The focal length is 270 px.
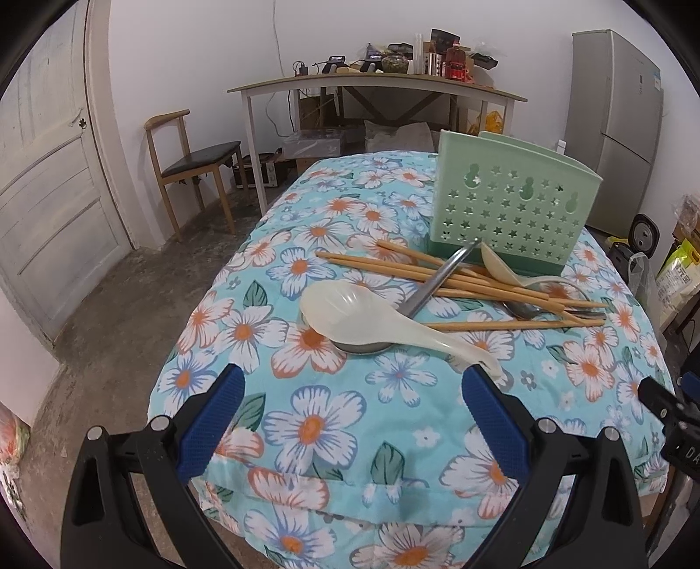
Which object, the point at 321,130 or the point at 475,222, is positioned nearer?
the point at 475,222

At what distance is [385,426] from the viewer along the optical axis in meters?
0.157

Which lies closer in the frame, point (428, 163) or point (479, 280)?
point (479, 280)

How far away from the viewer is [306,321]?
0.717 feet

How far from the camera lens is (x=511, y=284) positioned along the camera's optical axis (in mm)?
220

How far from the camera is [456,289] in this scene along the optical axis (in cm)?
23.0

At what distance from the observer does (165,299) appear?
95.1cm

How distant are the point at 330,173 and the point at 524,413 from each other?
19.68 inches

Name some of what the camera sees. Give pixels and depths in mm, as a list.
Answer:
- white plastic spoon (376, 320): 216 mm

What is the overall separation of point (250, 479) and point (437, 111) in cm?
207.8

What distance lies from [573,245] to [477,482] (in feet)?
0.887

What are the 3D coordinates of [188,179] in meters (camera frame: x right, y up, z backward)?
(-0.974, 0.694, -1.301)

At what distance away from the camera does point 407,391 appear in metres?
0.174

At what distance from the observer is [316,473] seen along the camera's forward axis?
5.56 inches

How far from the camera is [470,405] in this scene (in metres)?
0.098

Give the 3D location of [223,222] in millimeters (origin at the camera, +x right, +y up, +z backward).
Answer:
(-718, 412, -1373)

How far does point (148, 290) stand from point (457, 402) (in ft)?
4.305

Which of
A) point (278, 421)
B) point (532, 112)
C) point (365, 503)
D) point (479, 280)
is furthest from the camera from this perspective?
point (532, 112)
